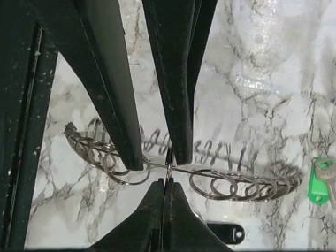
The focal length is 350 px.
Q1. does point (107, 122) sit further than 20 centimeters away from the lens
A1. no

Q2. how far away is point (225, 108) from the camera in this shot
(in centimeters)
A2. 36.0

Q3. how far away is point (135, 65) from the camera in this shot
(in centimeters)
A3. 36.9

